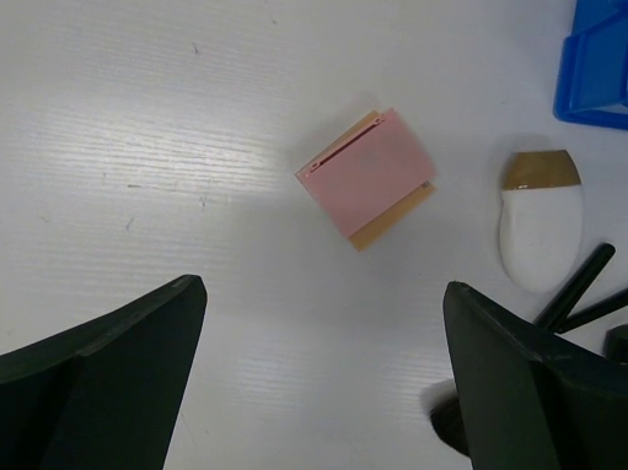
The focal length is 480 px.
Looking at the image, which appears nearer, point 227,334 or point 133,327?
point 133,327

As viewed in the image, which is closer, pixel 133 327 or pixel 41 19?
pixel 133 327

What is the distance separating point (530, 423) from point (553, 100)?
0.299 m

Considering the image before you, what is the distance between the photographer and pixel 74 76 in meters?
0.307

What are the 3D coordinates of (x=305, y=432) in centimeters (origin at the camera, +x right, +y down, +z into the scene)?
(-0.6, 14.2, 34.6)

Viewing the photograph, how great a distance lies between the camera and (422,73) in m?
0.317

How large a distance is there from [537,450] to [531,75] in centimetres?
30.2

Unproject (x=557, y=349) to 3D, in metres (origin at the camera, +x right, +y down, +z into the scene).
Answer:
(0.047, 0.022, 0.090)

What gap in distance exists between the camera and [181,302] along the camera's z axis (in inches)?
5.15

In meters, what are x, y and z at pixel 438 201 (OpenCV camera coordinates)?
(0.086, -0.023, 0.329)

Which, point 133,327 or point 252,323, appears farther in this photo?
point 252,323

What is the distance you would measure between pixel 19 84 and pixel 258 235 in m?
0.174

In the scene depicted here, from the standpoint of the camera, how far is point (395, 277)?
33.4cm

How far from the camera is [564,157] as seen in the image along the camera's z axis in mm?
309

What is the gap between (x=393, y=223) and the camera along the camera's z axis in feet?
1.078

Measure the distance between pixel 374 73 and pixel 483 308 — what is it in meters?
0.236

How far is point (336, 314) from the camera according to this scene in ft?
1.101

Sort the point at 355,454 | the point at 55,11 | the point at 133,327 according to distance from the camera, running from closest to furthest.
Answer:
the point at 133,327 < the point at 55,11 < the point at 355,454

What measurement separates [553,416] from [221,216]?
0.270m

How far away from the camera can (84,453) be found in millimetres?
82

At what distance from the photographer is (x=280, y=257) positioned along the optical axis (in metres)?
0.328

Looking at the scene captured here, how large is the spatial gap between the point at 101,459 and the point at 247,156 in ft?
0.815

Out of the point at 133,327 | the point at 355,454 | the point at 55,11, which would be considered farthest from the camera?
the point at 355,454
